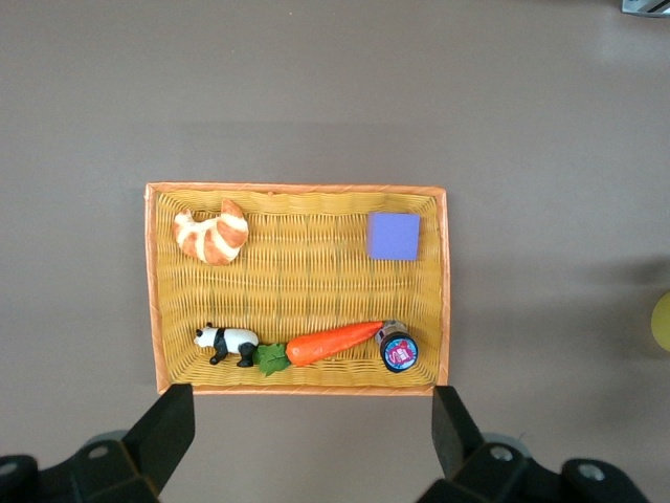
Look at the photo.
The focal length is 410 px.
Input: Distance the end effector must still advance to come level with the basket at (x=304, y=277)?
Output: 433 millimetres
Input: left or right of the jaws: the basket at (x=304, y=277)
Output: left
